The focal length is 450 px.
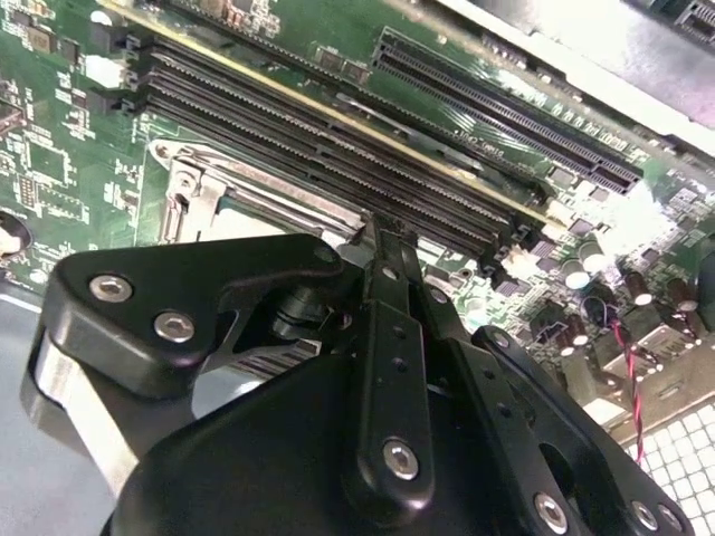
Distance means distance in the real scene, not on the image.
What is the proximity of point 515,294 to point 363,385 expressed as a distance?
0.127 metres

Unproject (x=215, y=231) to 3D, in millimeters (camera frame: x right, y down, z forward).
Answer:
(-56, -14, 177)

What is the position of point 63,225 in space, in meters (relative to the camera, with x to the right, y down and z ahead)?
(-0.131, -0.018, 0.197)

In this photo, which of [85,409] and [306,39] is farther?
[306,39]

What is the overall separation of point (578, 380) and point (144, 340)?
18.1 cm

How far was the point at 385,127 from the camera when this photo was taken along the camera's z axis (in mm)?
144

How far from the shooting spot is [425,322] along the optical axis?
0.368ft

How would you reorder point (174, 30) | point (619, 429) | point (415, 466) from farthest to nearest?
1. point (619, 429)
2. point (174, 30)
3. point (415, 466)

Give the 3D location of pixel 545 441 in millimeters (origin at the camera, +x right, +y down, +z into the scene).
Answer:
(43, 39, 98)

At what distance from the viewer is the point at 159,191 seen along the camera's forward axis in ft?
0.583

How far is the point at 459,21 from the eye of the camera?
0.124 m

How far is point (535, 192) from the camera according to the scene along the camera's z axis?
14.7 centimetres

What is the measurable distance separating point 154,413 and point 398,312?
0.052 m

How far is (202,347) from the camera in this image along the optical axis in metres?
0.069

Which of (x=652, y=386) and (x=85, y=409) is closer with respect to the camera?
(x=85, y=409)

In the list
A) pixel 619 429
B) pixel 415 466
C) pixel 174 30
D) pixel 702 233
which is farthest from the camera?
pixel 619 429

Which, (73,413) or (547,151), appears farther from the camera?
(547,151)

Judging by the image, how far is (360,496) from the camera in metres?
0.059

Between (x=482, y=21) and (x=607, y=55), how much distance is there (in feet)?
0.062

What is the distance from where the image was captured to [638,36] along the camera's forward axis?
62 millimetres

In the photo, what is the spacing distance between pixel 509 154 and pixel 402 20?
0.054m

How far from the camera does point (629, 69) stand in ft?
0.211

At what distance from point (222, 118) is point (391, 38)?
0.063m
